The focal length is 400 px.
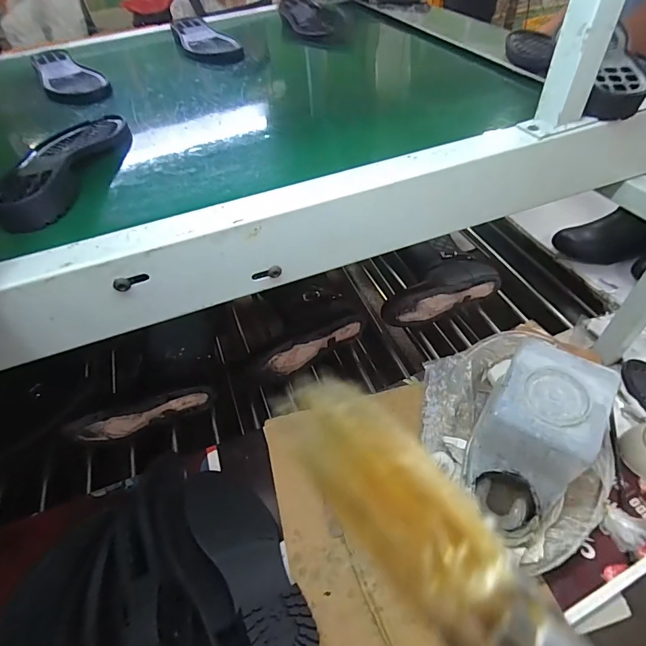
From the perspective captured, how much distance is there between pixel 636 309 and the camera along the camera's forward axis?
53.0cm

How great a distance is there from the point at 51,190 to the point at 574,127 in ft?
1.69

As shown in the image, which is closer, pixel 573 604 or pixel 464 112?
pixel 573 604

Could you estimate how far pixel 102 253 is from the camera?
320mm

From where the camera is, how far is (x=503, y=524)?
1.407 feet

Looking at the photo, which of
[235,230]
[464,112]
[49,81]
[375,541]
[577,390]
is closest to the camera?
[235,230]

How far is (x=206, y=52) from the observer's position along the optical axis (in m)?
0.70

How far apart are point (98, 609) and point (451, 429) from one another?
0.43 m

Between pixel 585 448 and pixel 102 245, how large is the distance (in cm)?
46.9

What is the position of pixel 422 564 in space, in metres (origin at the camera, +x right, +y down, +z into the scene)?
(0.107, 0.261, 0.430)

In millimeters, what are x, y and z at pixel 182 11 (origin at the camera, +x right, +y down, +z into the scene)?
(-448, -994, 1272)

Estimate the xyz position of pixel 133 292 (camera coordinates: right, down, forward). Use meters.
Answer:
(-0.166, -0.026, 0.349)

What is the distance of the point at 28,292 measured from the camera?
0.31 metres

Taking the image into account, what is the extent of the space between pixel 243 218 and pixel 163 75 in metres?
0.48

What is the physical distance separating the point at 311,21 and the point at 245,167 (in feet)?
1.76

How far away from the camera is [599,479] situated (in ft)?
1.53

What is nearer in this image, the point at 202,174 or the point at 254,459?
the point at 202,174

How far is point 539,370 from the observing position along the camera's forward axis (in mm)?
425

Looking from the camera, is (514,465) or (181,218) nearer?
(181,218)

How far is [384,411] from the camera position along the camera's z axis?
0.57 metres

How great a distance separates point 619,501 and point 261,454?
445 mm

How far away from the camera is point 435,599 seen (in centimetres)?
40.8

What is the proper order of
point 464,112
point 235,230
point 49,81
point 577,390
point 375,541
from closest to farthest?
point 235,230
point 577,390
point 375,541
point 464,112
point 49,81
